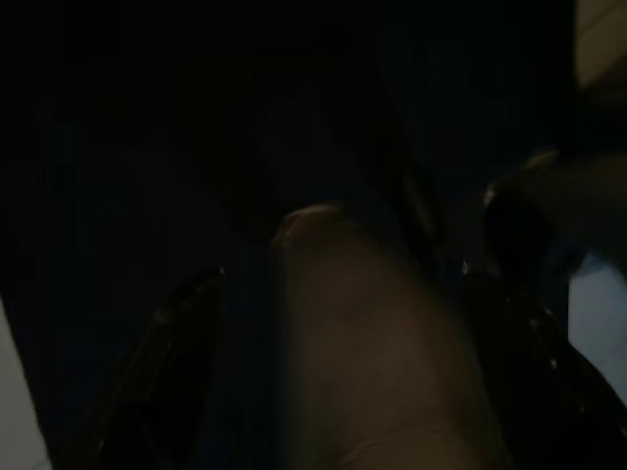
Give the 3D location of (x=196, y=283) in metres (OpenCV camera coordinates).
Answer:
(-0.027, 0.011, 0.092)

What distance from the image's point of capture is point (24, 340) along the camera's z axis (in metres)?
0.613

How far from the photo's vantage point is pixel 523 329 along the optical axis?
0.078 m

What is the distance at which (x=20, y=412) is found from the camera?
24.63 inches

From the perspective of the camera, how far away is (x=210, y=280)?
0.313 feet

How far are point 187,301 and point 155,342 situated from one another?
1.2cm

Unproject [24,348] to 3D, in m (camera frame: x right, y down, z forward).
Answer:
(-0.449, 0.173, 0.614)

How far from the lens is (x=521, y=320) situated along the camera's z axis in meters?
0.080

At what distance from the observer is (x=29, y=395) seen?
2.052 ft

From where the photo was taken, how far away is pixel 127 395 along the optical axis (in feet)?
0.212

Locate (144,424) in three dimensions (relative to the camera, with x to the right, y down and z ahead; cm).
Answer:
(-2.8, 3.1, 6.6)

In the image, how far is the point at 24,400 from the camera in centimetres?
62.5

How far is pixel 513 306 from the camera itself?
83 mm
